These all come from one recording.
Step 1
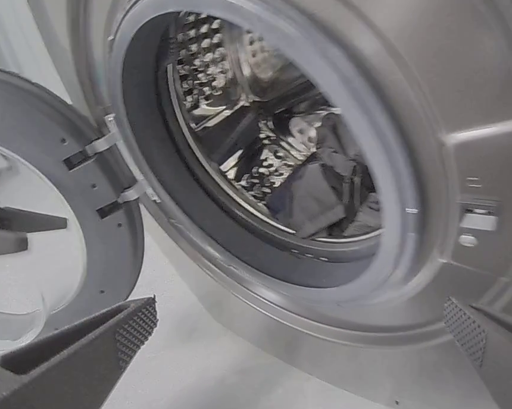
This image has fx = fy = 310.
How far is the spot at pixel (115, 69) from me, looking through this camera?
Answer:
26.2 cm
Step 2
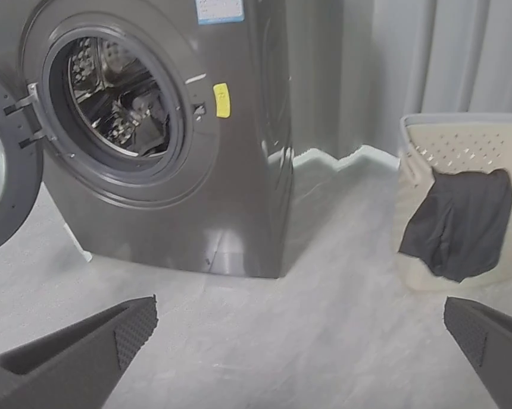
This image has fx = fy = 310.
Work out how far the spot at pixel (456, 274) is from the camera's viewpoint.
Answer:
50.6 cm
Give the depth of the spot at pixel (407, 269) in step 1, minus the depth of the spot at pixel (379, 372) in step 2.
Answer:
-37.4 cm
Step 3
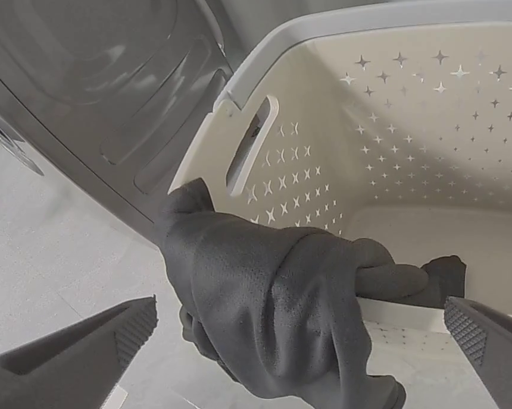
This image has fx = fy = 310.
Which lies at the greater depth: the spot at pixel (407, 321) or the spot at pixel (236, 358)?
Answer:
the spot at pixel (236, 358)
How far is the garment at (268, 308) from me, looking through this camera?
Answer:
12.9 cm
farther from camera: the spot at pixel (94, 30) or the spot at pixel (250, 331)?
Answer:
the spot at pixel (94, 30)
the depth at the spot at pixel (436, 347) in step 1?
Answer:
24.0 cm
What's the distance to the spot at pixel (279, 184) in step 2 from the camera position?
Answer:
70.2 cm
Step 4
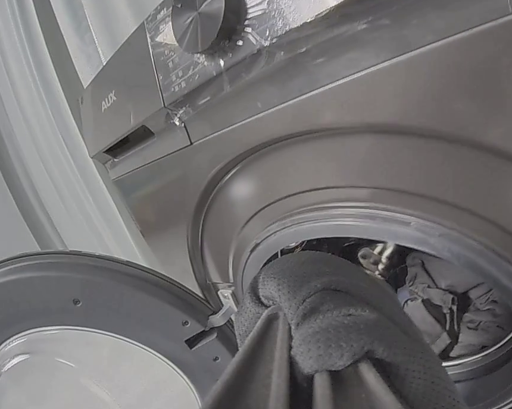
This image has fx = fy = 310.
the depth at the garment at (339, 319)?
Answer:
8.0 cm
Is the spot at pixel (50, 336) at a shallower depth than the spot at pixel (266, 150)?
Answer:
no
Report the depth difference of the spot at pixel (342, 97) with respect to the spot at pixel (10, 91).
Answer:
-139.8 cm
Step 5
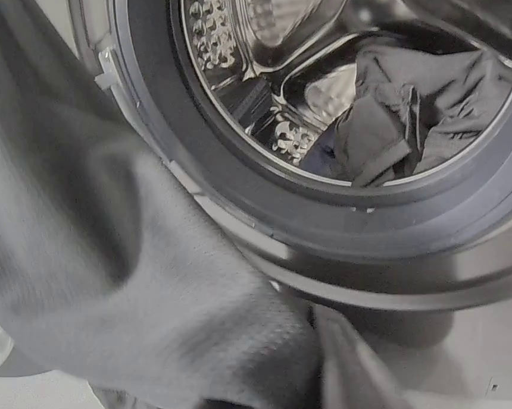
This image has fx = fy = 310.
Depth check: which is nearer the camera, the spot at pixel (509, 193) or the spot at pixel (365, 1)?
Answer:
the spot at pixel (509, 193)
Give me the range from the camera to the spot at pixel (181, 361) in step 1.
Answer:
67.8 cm
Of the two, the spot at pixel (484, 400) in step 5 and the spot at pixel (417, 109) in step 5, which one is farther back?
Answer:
the spot at pixel (484, 400) in step 5
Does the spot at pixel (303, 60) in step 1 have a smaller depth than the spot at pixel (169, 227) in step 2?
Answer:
yes
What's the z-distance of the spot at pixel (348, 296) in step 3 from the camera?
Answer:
11.7 cm
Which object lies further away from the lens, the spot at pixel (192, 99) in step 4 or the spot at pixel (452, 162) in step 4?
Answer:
the spot at pixel (192, 99) in step 4
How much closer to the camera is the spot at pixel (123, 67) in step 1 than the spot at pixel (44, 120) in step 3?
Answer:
10.4 cm
